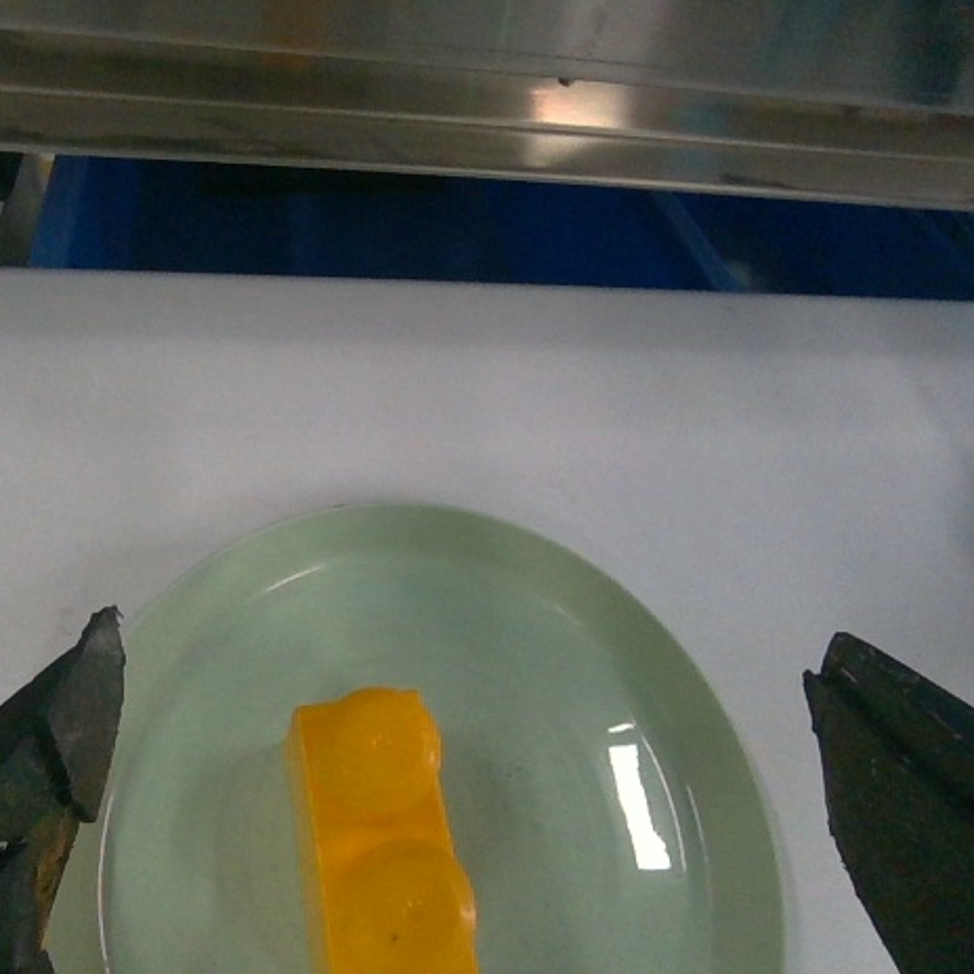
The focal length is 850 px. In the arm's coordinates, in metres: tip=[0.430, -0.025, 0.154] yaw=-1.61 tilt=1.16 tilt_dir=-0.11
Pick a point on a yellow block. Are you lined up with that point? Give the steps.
Yellow block: at (387, 842)
Where the gripper would land if lowered vertically: (369, 847)
Gap right in the picture ≈ 0.003 m
Gap up in the picture ≈ 0.001 m
Picture right, in the arm's axes = (cos(yaw), sin(yaw)) = (cos(-1.61), sin(-1.61)) = (-0.039, -0.999)
Picture up, in the arm's axes = (-sin(yaw), cos(yaw)) = (0.999, -0.039)
Move = gap right × picture right + gap up × picture up = 0.003 × (-0.039, -0.999) + 0.001 × (0.999, -0.039) = (0.001, -0.003) m
Target = tip + move = (0.430, -0.025) + (0.001, -0.003) = (0.431, -0.028) m
Distance to move = √(0.001² + (-0.003)²) = 0.003 m
Lined up (within 0.02 m)? 0.003 < 0.02, so yes
